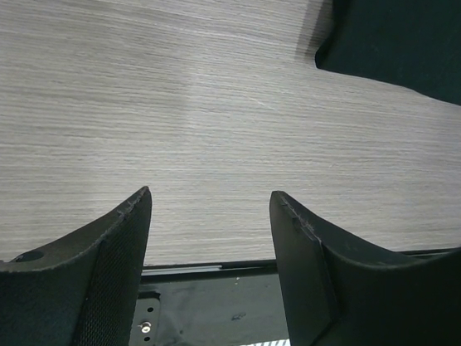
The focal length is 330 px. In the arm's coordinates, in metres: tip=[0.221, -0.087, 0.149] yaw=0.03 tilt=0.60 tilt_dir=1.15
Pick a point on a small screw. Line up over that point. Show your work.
Small screw: pixel (147, 326)
Spot straight below the gripper: (167, 123)
Error right in the picture ≈ -0.034 m
Error up in the picture ≈ -0.218 m
Picture right, in the arm's axes = (cos(yaw), sin(yaw)) = (cos(0.03), sin(0.03)) = (1.000, 0.030)
Picture up, in the arm's axes = (-sin(yaw), cos(yaw)) = (-0.030, 1.000)
Move = error right * picture right + error up * picture up = -0.034 * (1.000, 0.030) + (-0.218) * (-0.030, 1.000) = (-0.027, -0.219) m
New position = tip + move = (0.221, -0.087) + (-0.027, -0.219) = (0.194, -0.306) m
Distance to move = sqrt((-0.027)^2 + (-0.219)^2) = 0.221 m
Lined up already (within 0.02 m)? 0.221 >= 0.02, so no
